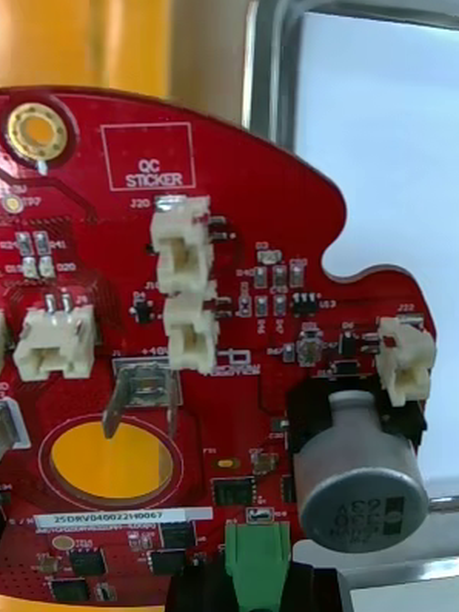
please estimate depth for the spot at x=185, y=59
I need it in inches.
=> 8.8 in
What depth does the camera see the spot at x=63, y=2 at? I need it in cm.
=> 21.2 cm
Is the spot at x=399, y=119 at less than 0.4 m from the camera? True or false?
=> true
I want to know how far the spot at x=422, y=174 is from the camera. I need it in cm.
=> 24.8 cm
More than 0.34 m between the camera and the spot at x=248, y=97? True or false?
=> false
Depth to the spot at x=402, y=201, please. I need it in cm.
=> 24.9 cm
